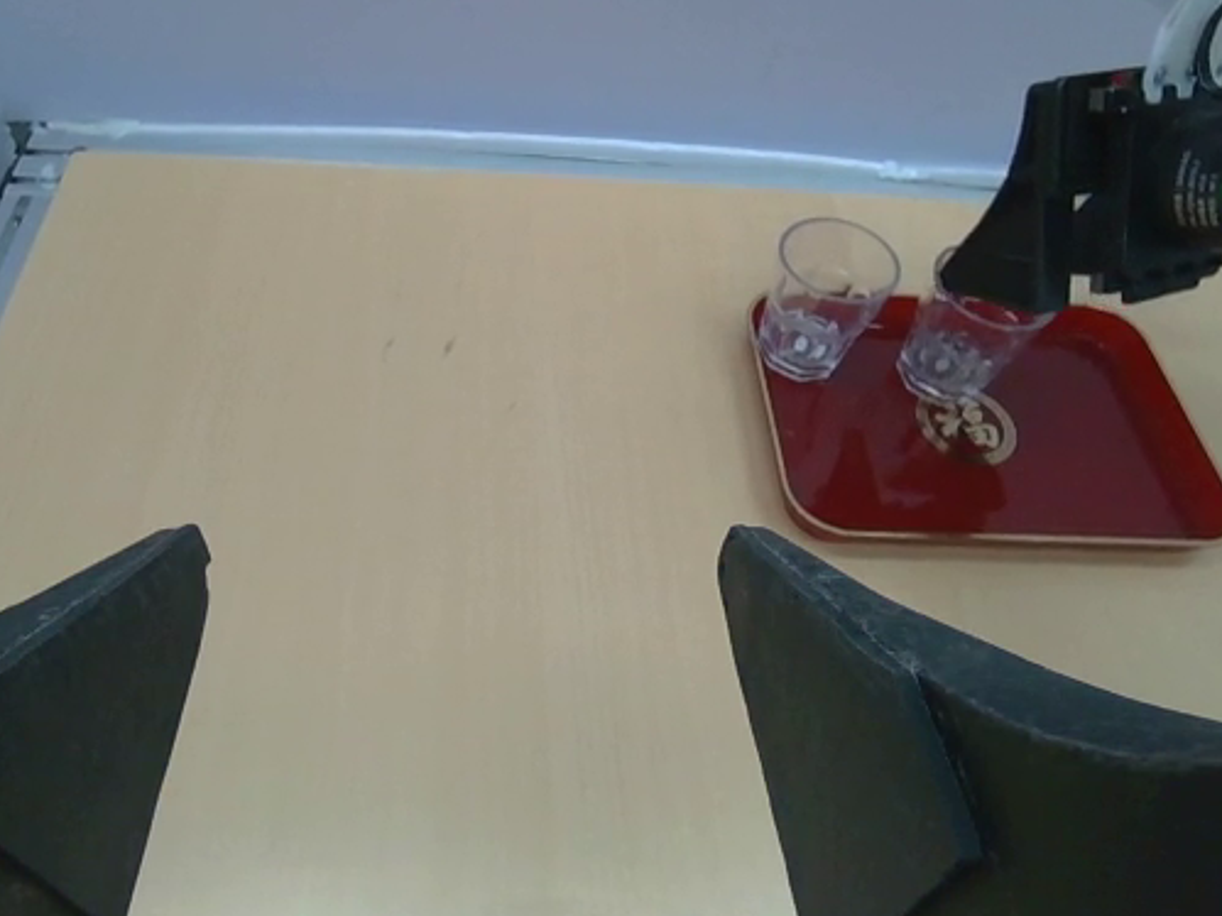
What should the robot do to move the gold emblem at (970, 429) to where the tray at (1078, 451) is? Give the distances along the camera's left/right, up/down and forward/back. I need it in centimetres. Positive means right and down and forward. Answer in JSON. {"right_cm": 5.7, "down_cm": 1.2, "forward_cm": -0.5}
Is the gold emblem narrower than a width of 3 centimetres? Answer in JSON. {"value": false}
